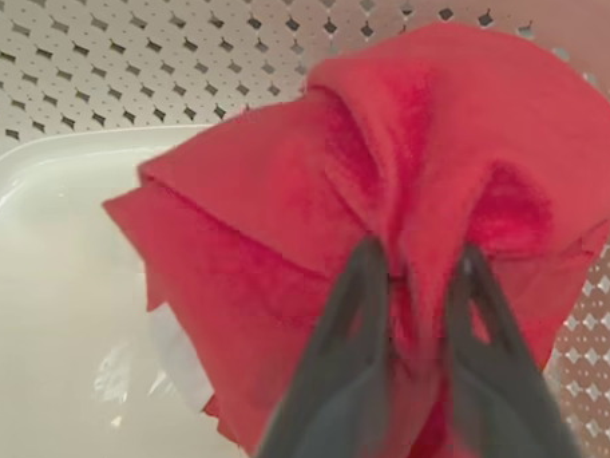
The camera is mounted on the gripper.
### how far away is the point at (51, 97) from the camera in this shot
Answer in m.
0.241

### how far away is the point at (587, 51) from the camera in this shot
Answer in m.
0.146

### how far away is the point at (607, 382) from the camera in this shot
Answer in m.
0.168

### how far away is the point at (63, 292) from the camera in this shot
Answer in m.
0.275

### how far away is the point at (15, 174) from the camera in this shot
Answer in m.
0.275

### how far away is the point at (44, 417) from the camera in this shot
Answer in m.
0.271

